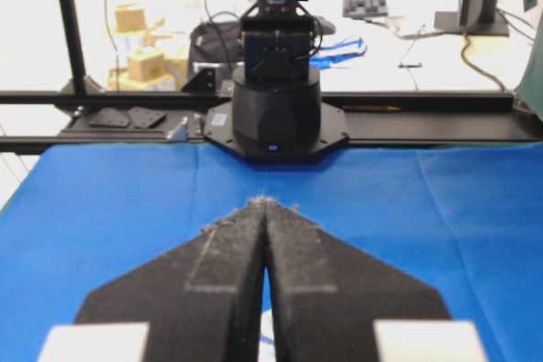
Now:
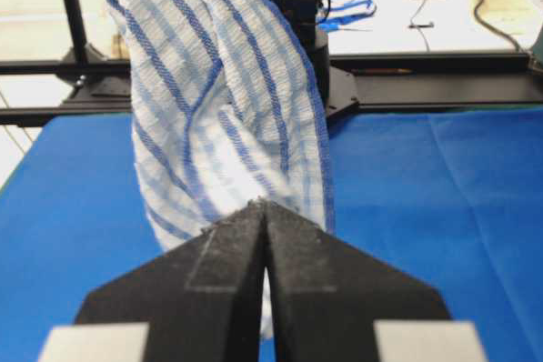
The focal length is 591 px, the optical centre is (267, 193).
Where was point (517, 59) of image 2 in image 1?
[502, 99]
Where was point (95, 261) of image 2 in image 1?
[89, 286]
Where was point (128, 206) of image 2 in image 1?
[123, 233]
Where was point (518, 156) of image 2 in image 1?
[502, 192]
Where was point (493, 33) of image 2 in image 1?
[479, 74]
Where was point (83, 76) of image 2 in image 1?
[80, 107]
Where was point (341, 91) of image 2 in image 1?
[332, 126]
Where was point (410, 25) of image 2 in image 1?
[400, 65]
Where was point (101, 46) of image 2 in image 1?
[99, 79]
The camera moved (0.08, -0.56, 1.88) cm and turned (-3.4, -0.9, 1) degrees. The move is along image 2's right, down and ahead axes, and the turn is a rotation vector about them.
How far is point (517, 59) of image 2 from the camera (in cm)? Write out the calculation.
In image 1: (502, 99)
Lens distortion: small
Without the rotation = (502, 99) rotated by (3.4, 0.9, -1) degrees = (514, 58)
Shift in x = 514 - 517 = -3 px, too small to triangulate
Depth ≈ 96.0 cm
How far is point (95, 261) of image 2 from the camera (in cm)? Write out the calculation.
In image 1: (89, 286)
Lens distortion: small
Without the rotation = (89, 286) rotated by (3.4, 0.9, -1) degrees = (102, 253)
Shift in y = 253 - 261 = -8 px, too small to triangulate
Depth ≈ 57.5 cm
